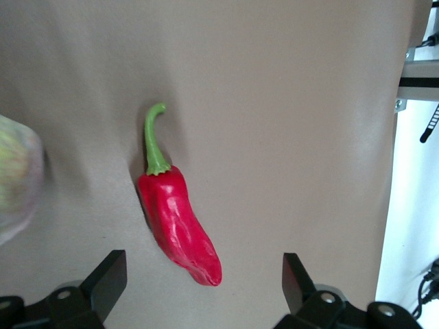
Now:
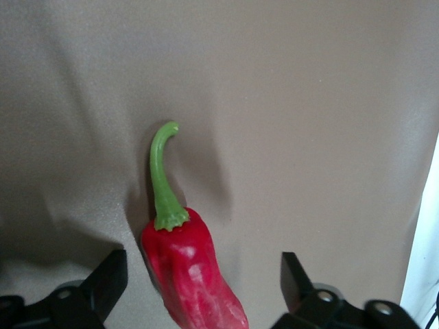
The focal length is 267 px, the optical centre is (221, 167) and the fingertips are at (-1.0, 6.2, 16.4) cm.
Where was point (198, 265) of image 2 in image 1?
[174, 198]
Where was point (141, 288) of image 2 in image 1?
[138, 225]
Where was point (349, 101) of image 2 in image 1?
[308, 95]
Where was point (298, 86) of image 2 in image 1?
[261, 82]
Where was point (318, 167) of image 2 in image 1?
[282, 147]
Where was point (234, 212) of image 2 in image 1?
[210, 176]
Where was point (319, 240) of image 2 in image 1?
[288, 210]
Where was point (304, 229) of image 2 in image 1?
[273, 197]
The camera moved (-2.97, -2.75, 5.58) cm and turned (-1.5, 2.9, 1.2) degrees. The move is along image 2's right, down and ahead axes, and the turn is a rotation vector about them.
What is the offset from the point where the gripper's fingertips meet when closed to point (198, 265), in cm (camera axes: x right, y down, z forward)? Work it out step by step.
In image 1: (174, 198)
Lens distortion: small
Corrected for the turn = (174, 198) rotated by (1.5, -2.9, -1.2) degrees = (161, 192)
Disparity in y = 192 - 265 = -73 px
Pixels from centre = 192 - 167 = 25 px
Depth = (focal length * move down - pixels from centre * move ahead) / disparity = (267 * (-2.75) - 25 * 5.58) / (-73) = (-734.25 - 139.5) / (-73) = -873.75 / (-73) = 12.0 cm
Right of the camera = (x - centre x) * depth / focal length = (198 - 221) * 12.0 / 267 = -1.0 cm
Down from the camera = (y - centre y) * depth / focal length = (265 - 167) * 12.0 / 267 = 4.4 cm
Offset = (right, down, depth) - fingertips = (-1.0, 4.4, 12.0) - (-1.0, 6.2, 16.4) = (0.0, -1.8, -4.4) cm
Between the fingers? no
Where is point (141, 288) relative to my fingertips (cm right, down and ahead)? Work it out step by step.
In image 1: (138, 225)
Lens distortion: small
Corrected for the turn = (138, 225) rotated by (1.5, -2.9, -1.2) degrees = (125, 221)
Disparity in y = 221 - 288 = -67 px
Pixels from centre = 221 - 167 = 54 px
Depth = (focal length * move down - pixels from centre * move ahead) / disparity = (267 * (-2.75) - 54 * 5.58) / (-67) = (-734.25 - 301.32) / (-67) = -1035.57 / (-67) = 15.5 cm
Right of the camera = (x - centre x) * depth / focal length = (141 - 221) * 15.5 / 267 = -4.6 cm
Down from the camera = (y - centre y) * depth / focal length = (288 - 167) * 15.5 / 267 = 7.0 cm
Offset = (right, down, depth) - fingertips = (-4.6, 7.0, 15.5) - (-1.0, 6.2, 16.4) = (-3.6, 0.8, -0.9) cm
Between the fingers? maybe
